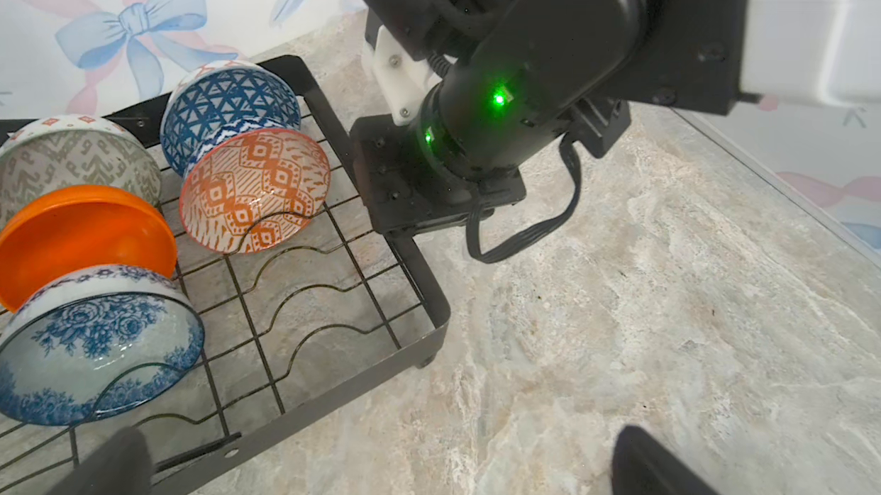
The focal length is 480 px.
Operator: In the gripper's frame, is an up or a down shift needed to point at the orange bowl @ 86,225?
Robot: Move the gripper down.
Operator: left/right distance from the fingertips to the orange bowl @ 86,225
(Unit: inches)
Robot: 7.7in left, more or less.
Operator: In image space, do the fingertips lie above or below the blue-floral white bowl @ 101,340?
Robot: The fingertips appear below the blue-floral white bowl @ 101,340 in the picture.
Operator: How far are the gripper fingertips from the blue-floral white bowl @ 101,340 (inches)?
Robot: Estimated at 12.6in.
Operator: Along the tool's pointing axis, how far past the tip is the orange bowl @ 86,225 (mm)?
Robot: Around 217mm to go.
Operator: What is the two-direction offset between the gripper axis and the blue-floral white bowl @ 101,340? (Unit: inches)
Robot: The gripper should go 7.7in left and 6.3in down.
